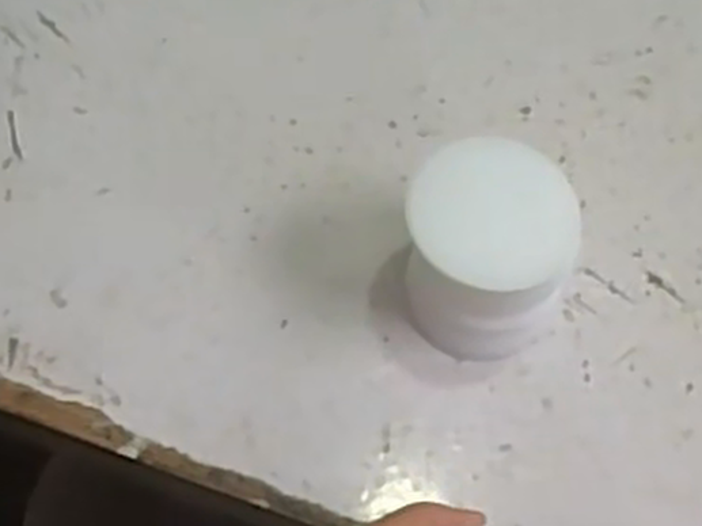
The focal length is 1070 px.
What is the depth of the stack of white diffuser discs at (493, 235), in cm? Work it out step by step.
Endpoints: (491, 137), (491, 359)
Actual span ≈ 8.4 cm
Span in pixels = 359 - 137 = 222 px
Depth = focal length * actual span / span in pixels = 1070 * 8.4 / 222 = 40.5 cm
